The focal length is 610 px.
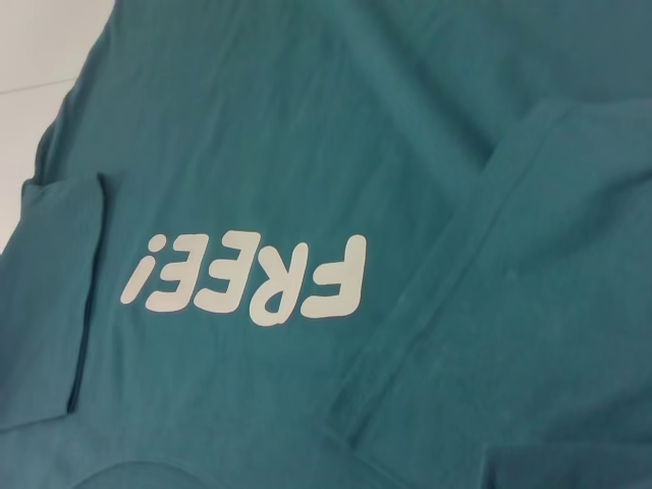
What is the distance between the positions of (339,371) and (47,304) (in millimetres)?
253

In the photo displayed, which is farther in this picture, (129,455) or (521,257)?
(129,455)

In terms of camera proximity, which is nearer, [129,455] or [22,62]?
[129,455]

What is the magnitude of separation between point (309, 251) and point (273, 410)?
90 millimetres

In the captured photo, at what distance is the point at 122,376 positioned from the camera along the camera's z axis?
1.240 feet

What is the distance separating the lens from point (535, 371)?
255 millimetres

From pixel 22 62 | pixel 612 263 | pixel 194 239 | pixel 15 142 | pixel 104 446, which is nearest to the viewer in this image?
pixel 612 263

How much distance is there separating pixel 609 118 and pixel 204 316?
23.9 cm

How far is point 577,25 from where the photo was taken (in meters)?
0.33

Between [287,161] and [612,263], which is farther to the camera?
[287,161]

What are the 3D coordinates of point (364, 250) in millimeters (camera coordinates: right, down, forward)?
(17, 1, 330)

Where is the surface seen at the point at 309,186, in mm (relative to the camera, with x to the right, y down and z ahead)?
(-14, -37, 373)

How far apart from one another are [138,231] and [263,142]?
111mm

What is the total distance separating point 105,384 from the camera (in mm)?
382

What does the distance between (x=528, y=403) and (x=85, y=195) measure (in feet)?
1.21

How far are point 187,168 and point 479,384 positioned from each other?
10.63 inches

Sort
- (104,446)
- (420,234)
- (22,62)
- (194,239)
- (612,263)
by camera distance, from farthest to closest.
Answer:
(22,62), (194,239), (104,446), (420,234), (612,263)

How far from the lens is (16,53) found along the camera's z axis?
27.79 inches

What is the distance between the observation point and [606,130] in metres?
0.27

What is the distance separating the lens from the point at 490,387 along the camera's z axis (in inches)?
10.29

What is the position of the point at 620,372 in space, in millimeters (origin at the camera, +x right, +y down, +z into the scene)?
(111, 48, 239)

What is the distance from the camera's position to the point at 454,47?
1.200 feet

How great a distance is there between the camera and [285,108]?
420 mm
